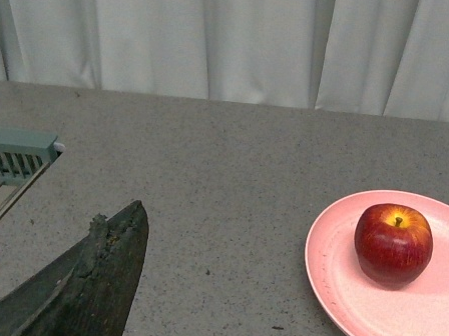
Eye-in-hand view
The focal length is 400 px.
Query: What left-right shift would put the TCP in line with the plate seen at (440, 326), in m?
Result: For the plate seen at (440, 326): 0.151 m right.
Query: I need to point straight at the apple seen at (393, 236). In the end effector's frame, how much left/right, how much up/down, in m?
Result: It's 0.105 m right and 0.202 m down.
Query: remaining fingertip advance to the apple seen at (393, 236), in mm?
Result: Close to 208 mm.
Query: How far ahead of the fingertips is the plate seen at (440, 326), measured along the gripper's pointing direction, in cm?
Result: 16.4 cm more.
